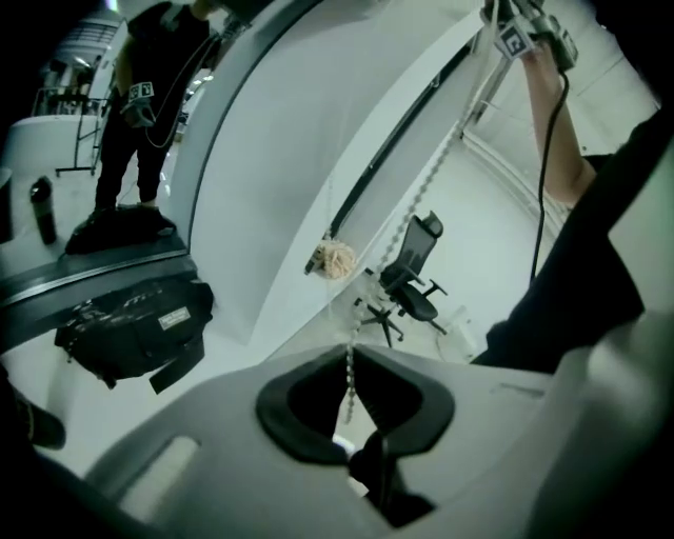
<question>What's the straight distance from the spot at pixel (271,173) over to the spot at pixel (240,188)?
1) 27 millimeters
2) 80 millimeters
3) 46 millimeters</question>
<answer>2) 80 millimeters</answer>
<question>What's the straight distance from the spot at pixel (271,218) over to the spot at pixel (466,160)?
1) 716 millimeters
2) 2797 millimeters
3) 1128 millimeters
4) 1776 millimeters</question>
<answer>2) 2797 millimeters</answer>
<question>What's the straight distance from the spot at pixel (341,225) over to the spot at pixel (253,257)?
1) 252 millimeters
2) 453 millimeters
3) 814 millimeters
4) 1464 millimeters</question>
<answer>3) 814 millimeters</answer>
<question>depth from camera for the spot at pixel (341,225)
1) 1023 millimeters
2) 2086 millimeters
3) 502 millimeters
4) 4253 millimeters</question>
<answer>1) 1023 millimeters</answer>
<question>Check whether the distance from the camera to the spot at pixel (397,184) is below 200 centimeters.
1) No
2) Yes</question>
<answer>2) Yes</answer>
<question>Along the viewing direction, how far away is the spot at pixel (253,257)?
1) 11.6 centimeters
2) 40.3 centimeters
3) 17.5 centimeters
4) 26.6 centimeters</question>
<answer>4) 26.6 centimeters</answer>
